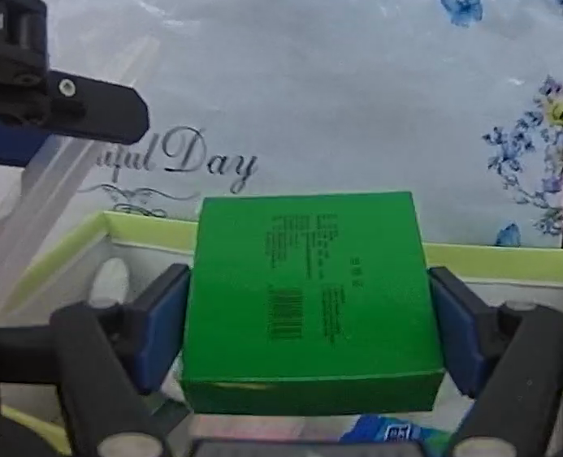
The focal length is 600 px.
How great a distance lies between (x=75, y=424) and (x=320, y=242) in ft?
0.27

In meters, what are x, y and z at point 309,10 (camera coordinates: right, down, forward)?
(0.013, -0.100, 0.265)

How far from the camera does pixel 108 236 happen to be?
1.173 ft

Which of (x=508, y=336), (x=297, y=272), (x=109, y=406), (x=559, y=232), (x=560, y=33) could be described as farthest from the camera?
(x=559, y=232)

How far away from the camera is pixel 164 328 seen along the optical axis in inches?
4.47

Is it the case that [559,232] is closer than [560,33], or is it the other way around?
[560,33]

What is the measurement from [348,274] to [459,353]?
1.35 inches

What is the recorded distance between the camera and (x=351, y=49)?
26.7 centimetres

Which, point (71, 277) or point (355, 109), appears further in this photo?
point (71, 277)

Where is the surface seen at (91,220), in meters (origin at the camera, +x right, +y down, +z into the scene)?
(-0.112, -0.003, 0.346)

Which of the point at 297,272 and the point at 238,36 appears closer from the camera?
the point at 297,272

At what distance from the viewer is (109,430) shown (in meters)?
0.07

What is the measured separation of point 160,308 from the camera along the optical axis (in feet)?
0.37

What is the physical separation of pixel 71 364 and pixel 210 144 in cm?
24.2

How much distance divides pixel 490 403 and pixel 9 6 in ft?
0.39

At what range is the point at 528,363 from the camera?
0.256ft

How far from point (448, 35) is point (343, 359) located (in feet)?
0.60

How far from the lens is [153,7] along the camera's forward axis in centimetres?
29.0

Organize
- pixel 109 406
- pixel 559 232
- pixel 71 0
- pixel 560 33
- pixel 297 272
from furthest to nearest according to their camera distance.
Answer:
pixel 71 0
pixel 559 232
pixel 560 33
pixel 297 272
pixel 109 406

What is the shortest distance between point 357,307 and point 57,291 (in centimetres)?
23.5

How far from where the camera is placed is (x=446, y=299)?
11.8 centimetres

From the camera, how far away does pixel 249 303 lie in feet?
0.43

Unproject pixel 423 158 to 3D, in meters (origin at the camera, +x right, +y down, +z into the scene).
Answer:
(0.067, -0.032, 0.279)
